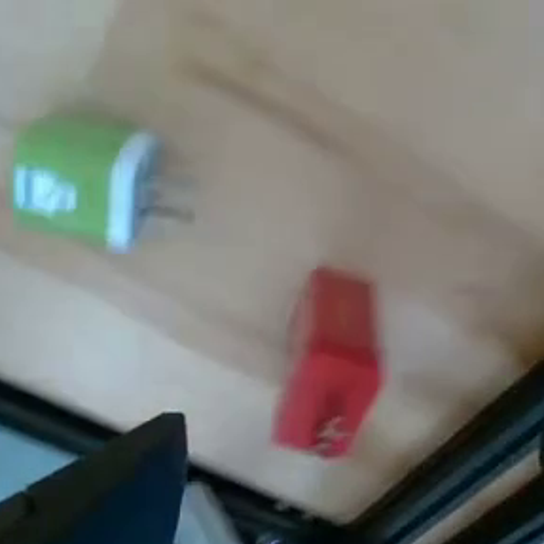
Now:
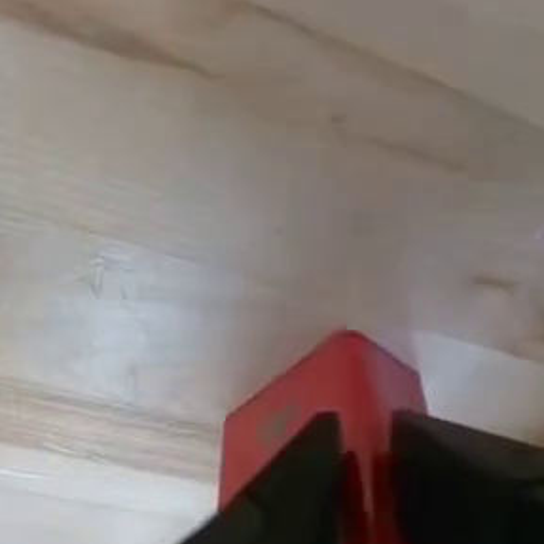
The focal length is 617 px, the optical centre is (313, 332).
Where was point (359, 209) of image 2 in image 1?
[413, 241]
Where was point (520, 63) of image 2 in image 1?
[497, 191]
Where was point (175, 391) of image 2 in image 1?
[286, 323]
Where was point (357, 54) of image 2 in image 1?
[431, 173]
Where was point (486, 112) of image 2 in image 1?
[479, 209]
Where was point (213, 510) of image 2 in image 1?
[272, 415]
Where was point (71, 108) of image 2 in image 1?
[302, 169]
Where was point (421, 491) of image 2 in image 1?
on the gripper
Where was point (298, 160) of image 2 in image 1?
[393, 212]
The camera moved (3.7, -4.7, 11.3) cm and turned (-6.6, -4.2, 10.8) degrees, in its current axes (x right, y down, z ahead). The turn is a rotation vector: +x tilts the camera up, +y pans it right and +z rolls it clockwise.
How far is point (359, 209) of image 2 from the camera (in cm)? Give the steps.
Same point in image 1: (413, 241)
Lens distortion: small
Without the rotation = (413, 241) rotated by (6.6, 4.2, -10.8) degrees = (437, 143)
Disparity in x = 437 - 359 = 78 px
Pixels from centre = 437 - 313 = 124 px
Depth = (focal length * move right - pixels from centre * move ahead) / disparity = (617 * 3.7 - 124 * 11.3) / 78 = (2282.9 - 1401.2) / 78 = 881.7 / 78 = 11.3 cm
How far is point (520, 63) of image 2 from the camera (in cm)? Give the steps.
Same point in image 1: (497, 191)
Lens distortion: small
Without the rotation = (497, 191) rotated by (6.6, 4.2, -10.8) degrees = (516, 71)
Disparity in y = 71 - 63 = 8 px, too small to triangulate
Depth ≈ 9.4 cm
